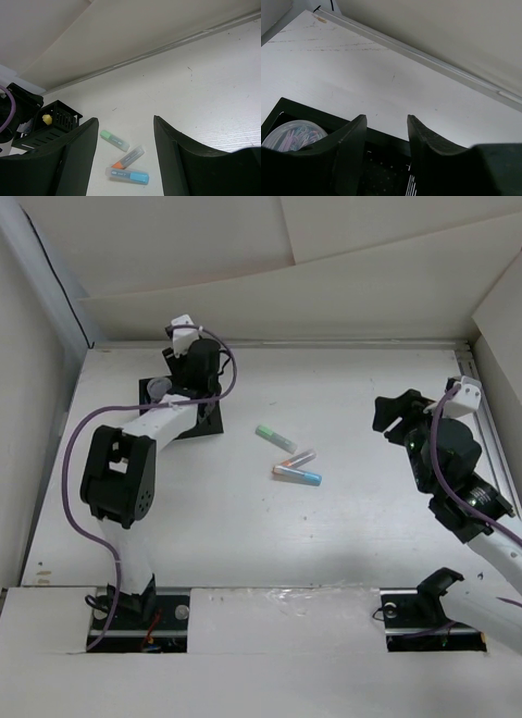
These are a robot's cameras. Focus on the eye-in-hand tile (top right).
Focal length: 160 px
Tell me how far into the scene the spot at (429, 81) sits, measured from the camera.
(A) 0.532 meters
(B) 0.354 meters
B

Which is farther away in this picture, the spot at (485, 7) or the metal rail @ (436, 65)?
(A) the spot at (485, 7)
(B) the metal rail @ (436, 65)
B

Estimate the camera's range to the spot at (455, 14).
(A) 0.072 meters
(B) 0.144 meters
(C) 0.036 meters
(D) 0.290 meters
D

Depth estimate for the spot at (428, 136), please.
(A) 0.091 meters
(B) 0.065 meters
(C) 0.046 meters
A

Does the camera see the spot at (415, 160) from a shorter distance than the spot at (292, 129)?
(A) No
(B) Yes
B

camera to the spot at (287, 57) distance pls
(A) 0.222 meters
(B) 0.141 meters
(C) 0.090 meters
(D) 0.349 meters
D

